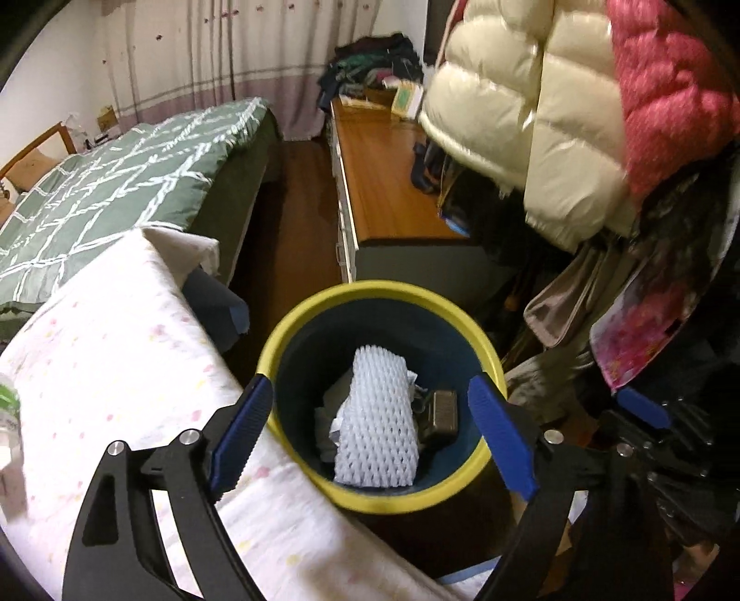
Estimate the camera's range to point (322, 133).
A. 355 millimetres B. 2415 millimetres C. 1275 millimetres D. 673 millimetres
B
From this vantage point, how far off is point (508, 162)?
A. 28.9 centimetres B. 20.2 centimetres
A
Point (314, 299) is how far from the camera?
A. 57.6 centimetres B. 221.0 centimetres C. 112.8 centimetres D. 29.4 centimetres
D
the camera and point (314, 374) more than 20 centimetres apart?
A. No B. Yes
B
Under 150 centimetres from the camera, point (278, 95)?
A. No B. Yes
A
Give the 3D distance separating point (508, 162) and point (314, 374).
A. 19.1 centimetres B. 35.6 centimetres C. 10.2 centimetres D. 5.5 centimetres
B
